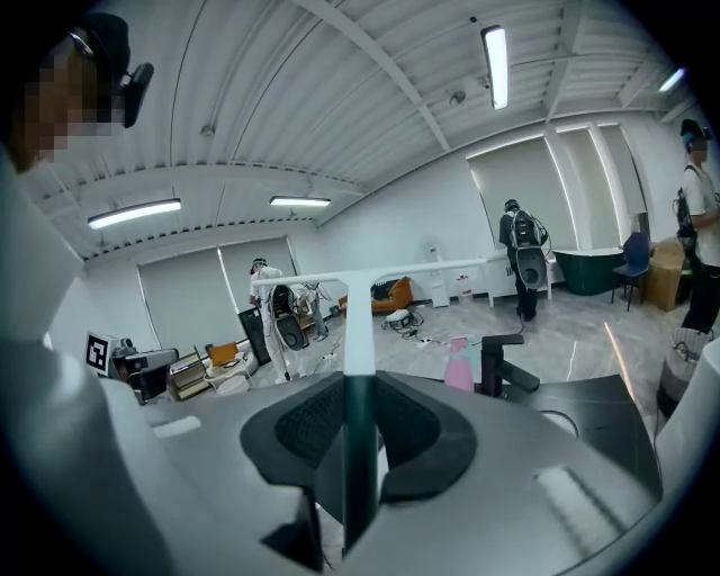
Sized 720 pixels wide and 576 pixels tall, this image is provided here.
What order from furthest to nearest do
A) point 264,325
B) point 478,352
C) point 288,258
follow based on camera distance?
1. point 288,258
2. point 264,325
3. point 478,352

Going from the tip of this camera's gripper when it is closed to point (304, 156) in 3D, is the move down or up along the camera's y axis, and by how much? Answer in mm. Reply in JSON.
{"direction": "up", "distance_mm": 1827}

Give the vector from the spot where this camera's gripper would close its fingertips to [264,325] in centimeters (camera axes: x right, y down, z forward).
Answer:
(-116.0, 42.0, 180.1)

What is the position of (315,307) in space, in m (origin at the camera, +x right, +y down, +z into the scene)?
(-0.861, 0.397, 3.229)

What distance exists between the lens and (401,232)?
11.098 feet

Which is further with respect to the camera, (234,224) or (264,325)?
(234,224)

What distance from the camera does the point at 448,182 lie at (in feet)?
8.367

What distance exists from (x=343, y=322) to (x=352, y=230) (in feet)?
7.460

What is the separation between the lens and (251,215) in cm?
303.4

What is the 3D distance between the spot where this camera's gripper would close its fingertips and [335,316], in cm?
465.1

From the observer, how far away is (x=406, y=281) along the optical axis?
3448 mm

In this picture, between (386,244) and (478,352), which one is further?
(386,244)

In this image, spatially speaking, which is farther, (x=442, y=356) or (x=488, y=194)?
(x=488, y=194)

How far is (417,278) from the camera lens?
344.3cm

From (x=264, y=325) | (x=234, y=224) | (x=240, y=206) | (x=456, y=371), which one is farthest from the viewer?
(x=234, y=224)

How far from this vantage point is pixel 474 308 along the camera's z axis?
8.009ft

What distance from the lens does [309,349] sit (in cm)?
297.1

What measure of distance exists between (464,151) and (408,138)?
108.9 centimetres

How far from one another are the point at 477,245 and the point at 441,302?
1.201 meters

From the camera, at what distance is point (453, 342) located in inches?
14.79

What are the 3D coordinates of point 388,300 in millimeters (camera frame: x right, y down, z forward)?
(562, 267, 3274)

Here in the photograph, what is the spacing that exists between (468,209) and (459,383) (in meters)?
3.118

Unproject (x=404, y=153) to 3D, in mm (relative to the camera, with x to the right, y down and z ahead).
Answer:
(766, -2301, 2430)

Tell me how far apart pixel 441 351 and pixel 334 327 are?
8.256ft

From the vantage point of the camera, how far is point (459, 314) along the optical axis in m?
2.449

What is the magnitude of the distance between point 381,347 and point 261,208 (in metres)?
3.369

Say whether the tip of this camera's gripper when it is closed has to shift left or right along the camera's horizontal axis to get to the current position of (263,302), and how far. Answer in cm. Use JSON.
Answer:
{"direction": "left", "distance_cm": 112.5}
